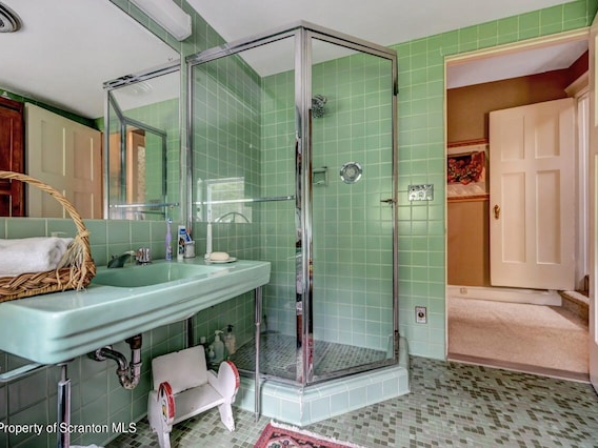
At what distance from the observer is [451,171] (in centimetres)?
328

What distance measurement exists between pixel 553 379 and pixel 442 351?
0.58 metres

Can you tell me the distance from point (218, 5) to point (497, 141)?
305 centimetres

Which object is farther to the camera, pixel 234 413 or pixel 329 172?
pixel 329 172

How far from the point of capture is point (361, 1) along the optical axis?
5.37 ft

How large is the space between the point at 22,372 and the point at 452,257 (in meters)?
3.66

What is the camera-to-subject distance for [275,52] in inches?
68.2

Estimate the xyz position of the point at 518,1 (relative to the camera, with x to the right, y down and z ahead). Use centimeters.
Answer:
(133, -135, 169)

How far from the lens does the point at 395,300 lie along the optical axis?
185 centimetres

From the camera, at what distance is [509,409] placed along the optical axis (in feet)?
4.56

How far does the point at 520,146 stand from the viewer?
9.79ft

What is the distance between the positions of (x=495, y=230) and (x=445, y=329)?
1.77 m

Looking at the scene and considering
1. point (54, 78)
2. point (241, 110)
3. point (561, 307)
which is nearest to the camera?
point (54, 78)

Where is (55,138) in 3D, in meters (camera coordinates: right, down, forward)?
(-0.84, -0.30, 0.91)

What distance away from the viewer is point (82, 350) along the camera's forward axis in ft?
1.73

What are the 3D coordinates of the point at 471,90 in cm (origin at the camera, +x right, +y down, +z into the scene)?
(195, -152, 316)

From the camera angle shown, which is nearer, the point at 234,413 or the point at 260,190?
the point at 234,413

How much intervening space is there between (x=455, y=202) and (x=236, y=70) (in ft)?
9.19

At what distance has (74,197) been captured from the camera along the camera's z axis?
996mm

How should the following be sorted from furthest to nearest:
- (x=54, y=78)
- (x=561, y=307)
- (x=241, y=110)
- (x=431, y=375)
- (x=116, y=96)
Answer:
(x=561, y=307) → (x=241, y=110) → (x=431, y=375) → (x=116, y=96) → (x=54, y=78)

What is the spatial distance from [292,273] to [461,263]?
2.57m

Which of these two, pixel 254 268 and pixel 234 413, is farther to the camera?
pixel 234 413

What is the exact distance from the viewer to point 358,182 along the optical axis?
2.07 metres
